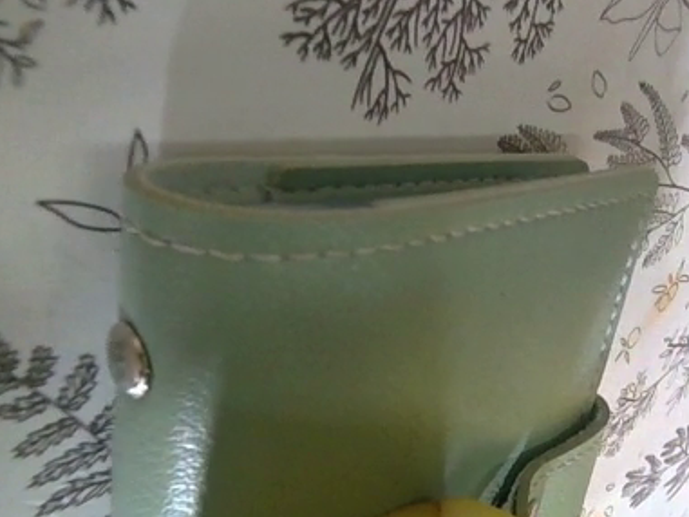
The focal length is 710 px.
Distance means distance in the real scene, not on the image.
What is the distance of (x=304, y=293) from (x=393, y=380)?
1.7 centimetres

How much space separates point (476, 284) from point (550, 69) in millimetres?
42

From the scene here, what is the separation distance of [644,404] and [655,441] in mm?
26

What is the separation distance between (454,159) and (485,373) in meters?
0.027

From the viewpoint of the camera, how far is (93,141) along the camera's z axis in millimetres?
64

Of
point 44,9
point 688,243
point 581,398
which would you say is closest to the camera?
point 44,9

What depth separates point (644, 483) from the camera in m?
0.206

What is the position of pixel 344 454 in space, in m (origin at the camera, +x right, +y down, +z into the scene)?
(0.000, 0.021, 0.074)

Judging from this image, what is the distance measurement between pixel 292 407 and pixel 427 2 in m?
0.048

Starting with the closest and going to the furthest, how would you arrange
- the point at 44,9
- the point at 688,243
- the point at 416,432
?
1. the point at 44,9
2. the point at 416,432
3. the point at 688,243

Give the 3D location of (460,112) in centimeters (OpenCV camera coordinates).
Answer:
(1.5, -1.9, 9.2)

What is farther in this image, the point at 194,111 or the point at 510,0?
the point at 510,0

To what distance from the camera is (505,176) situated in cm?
9.7

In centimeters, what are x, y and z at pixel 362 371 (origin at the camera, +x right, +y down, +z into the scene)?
(0.2, 1.1, 7.1)

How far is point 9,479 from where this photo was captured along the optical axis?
0.232 feet

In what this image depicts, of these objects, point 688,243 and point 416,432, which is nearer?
point 416,432

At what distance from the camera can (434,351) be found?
2.99 inches

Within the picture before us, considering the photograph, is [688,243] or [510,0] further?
[688,243]

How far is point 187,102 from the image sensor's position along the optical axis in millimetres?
68

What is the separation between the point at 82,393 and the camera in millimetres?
72

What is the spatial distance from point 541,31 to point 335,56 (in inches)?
1.42

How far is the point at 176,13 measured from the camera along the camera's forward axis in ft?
0.211

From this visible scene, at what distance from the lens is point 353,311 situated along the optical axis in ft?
0.219
